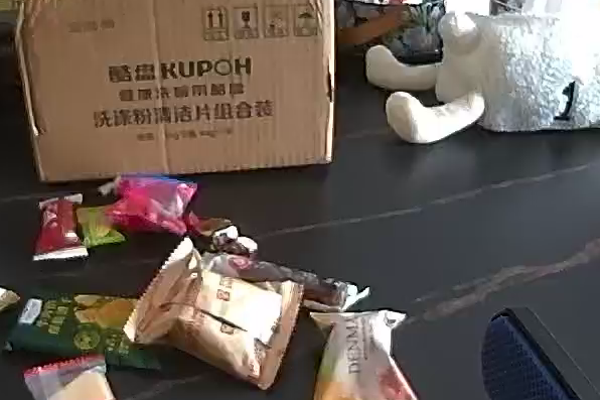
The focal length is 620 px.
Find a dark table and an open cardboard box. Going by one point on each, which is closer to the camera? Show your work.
Dark table: pixel (569, 237), depth ≈ 38.8 cm
Open cardboard box: pixel (181, 76), depth ≈ 45.0 cm
Compare the depths: 38.8 < 45.0
Answer: dark table
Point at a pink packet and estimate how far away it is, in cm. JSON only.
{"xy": [157, 202], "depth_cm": 42.1}
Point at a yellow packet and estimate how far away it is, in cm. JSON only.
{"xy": [358, 373], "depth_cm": 28.3}
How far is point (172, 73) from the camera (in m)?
0.449
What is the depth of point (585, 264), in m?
0.360
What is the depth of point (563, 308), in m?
0.327
